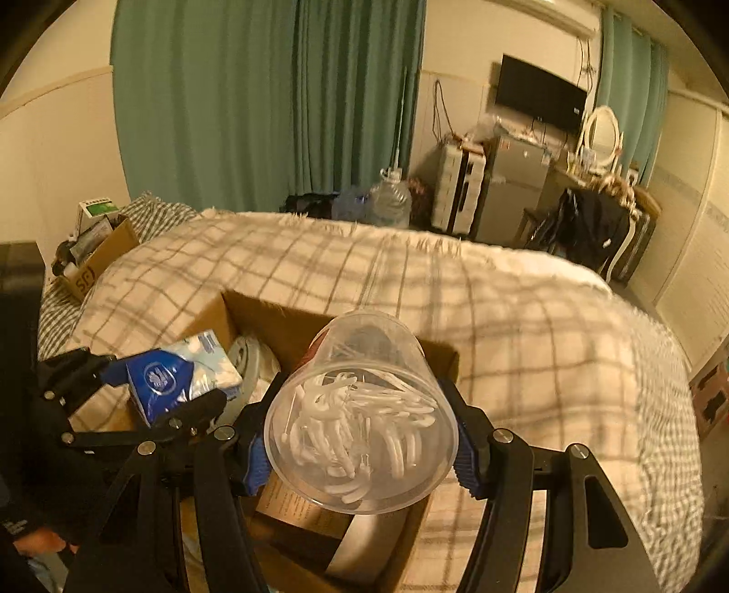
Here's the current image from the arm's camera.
The spot at (182, 240) is how far from the camera? No need to be exact.
~0.41 metres.
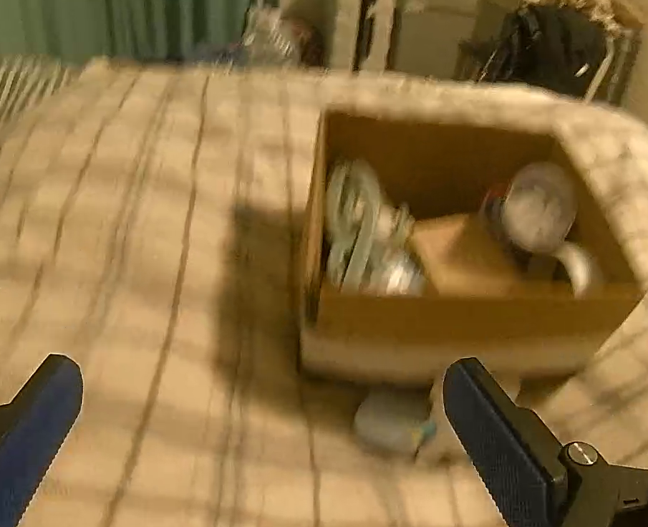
The spot at (420, 28) is how far from the camera? No need to be exact.
~1.85 metres.
